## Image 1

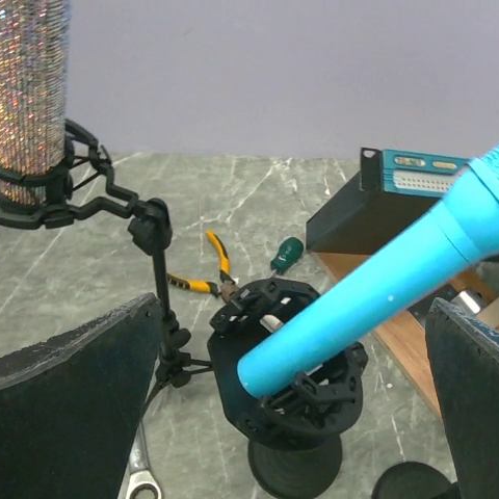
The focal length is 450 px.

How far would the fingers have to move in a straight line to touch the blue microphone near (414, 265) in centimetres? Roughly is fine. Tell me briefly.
10 cm.

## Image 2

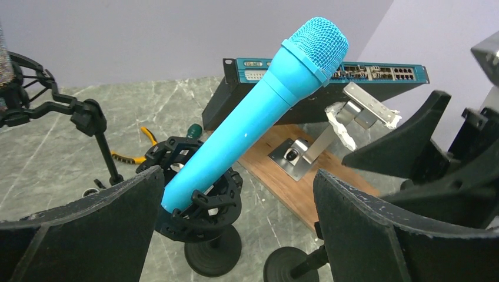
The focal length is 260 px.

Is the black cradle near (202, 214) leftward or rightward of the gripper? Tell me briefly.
Easy: left.

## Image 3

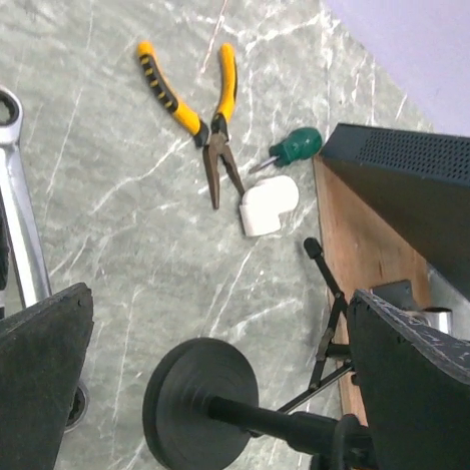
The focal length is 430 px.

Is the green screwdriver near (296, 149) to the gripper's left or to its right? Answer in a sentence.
It's right for the green screwdriver near (296, 149).

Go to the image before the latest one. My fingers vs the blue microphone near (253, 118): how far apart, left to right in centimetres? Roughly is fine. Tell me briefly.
About 1 cm to the right.

